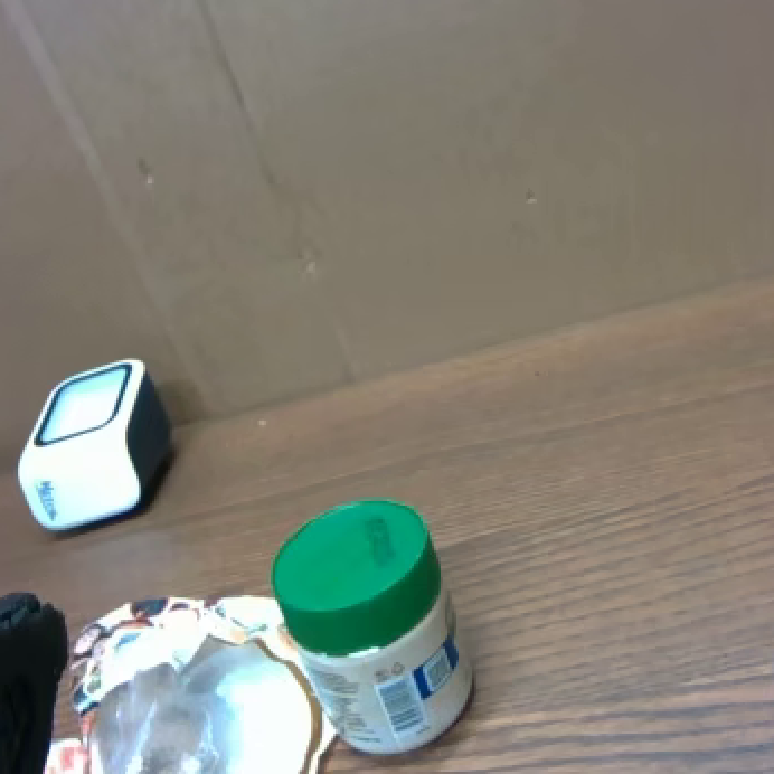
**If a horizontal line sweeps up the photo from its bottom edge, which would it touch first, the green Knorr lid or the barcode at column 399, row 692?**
the barcode

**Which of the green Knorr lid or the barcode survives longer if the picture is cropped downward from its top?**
the barcode

